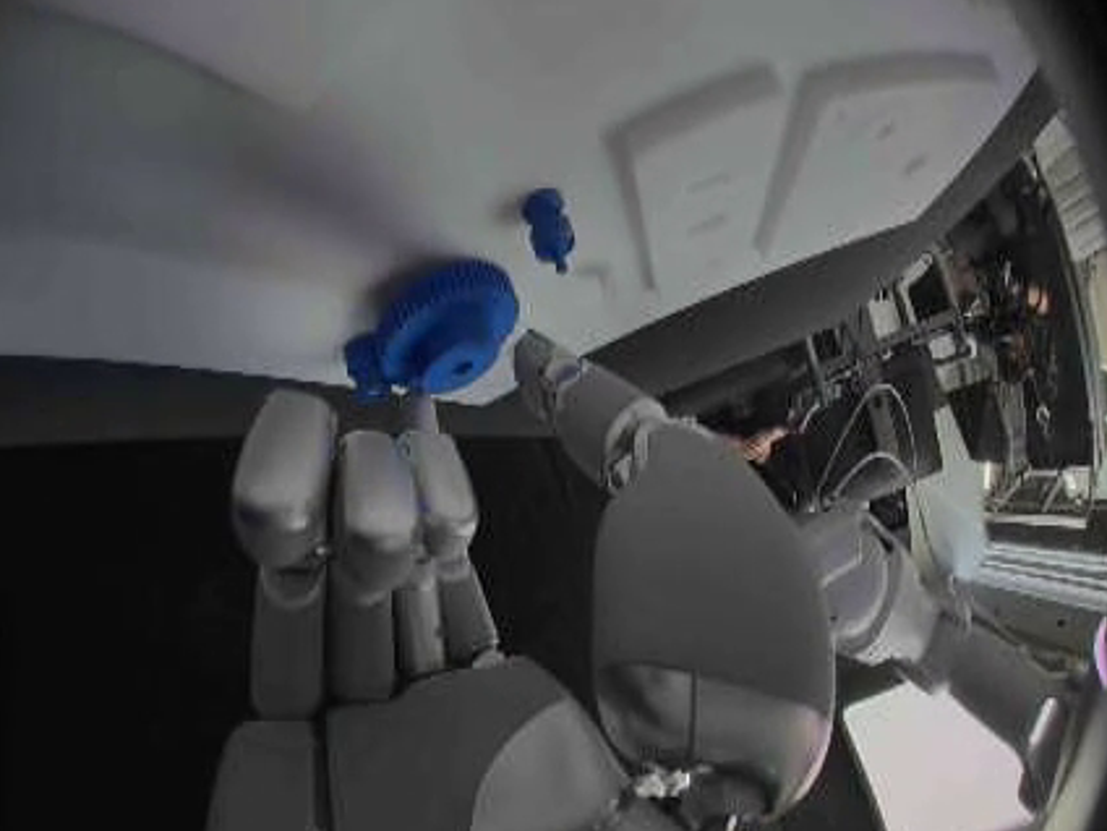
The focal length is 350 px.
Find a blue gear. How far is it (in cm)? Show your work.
Position in the image: (447, 327)
Endpoints: (410, 288), (459, 386)
Apparent size = √((459 − 410)² + (386 − 288)²) = 110 px
Real size ≈ 4.1 cm
Distance from the camera = focal length × real size / apparent size = 350 × 4.1 / 110 = 13.0 cm
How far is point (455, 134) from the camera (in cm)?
7.5
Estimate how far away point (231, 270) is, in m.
0.083
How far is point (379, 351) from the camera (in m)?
0.135
